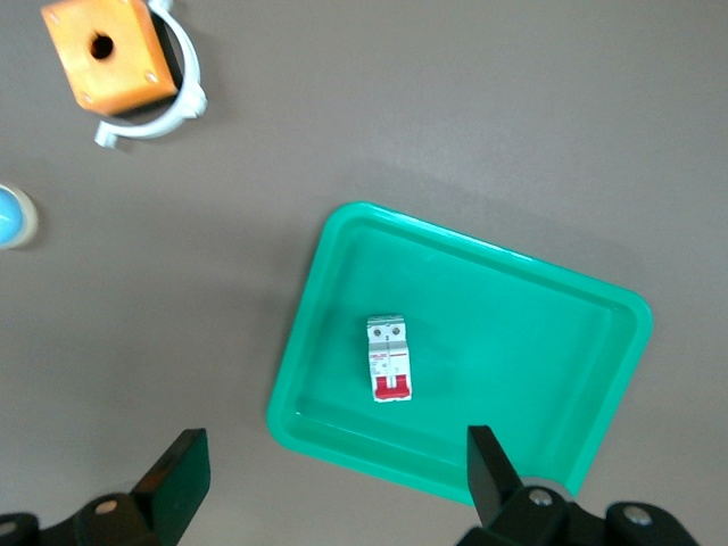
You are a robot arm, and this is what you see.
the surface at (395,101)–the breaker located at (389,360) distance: 241 mm
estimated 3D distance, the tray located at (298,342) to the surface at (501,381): 214 mm
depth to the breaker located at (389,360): 388 mm
